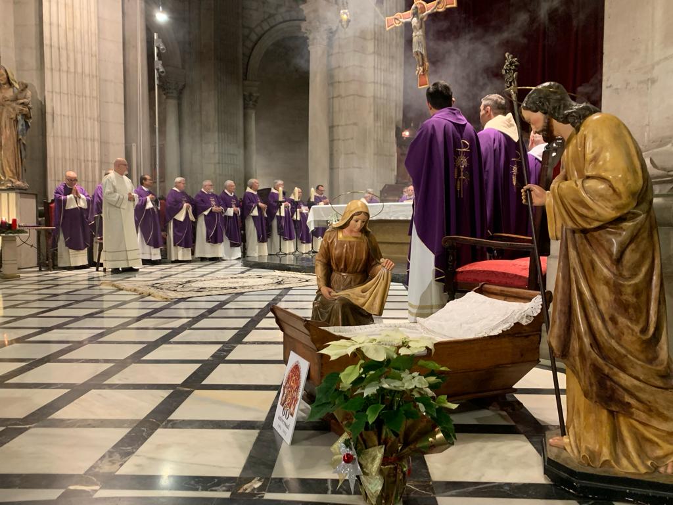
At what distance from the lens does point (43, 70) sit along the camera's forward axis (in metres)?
11.6

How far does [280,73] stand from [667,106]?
22.2 metres

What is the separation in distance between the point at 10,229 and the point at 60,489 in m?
8.59

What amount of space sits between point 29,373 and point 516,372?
3043mm

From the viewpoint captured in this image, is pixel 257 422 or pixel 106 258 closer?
pixel 257 422

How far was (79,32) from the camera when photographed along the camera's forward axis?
38.9ft

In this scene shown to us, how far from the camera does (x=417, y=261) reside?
15.0ft

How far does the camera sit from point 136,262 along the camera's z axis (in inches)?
426

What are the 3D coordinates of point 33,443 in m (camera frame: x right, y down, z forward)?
(-1.35, 0.85, 2.48)

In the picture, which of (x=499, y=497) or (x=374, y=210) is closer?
(x=499, y=497)

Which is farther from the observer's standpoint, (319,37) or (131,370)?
(319,37)

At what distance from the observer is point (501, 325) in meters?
2.73

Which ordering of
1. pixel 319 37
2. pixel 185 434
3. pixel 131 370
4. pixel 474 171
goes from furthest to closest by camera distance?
pixel 319 37 → pixel 474 171 → pixel 131 370 → pixel 185 434

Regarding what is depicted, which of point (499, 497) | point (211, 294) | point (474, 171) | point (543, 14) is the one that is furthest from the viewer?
point (543, 14)

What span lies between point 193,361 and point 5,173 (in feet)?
29.0

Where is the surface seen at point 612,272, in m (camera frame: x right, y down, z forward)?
(0.94, 0.07, 1.89)

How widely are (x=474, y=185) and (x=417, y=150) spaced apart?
61 cm

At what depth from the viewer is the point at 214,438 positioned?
2514 millimetres

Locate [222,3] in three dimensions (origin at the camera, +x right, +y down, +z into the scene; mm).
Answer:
(-3985, -8693, 19438)

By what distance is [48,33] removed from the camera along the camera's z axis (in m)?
11.5

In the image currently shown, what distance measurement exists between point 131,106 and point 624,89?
12.9m

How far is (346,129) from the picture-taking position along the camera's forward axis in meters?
14.6

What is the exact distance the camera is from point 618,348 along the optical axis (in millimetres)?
1884
